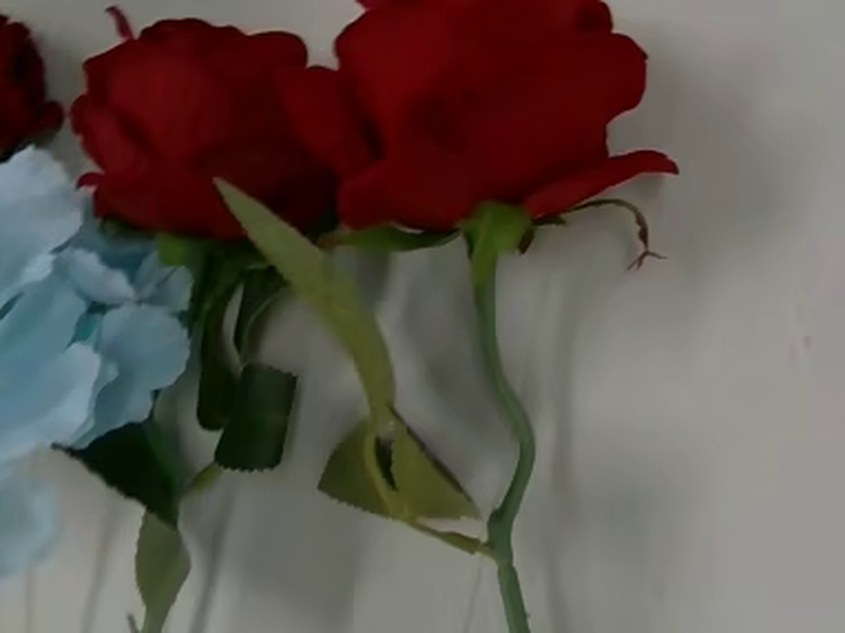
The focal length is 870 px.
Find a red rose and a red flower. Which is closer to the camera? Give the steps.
Red rose: pixel (160, 127), depth ≈ 23.5 cm
Red flower: pixel (439, 91), depth ≈ 17.6 cm
Depths: 17.6 < 23.5
Closer to the camera: red flower
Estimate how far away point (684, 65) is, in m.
0.225
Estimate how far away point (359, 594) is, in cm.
27.2
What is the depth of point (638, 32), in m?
0.231
